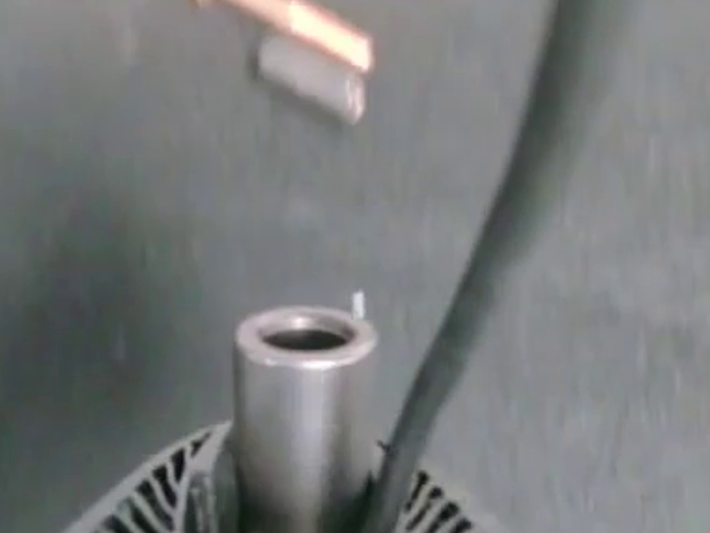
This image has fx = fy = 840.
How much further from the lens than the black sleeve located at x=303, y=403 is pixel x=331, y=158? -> 17.2 centimetres
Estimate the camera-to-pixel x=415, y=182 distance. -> 27.0 centimetres
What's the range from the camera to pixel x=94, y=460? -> 24.5 centimetres
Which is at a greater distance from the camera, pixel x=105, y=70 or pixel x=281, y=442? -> pixel x=105, y=70
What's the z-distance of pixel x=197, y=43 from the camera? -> 29.6 centimetres
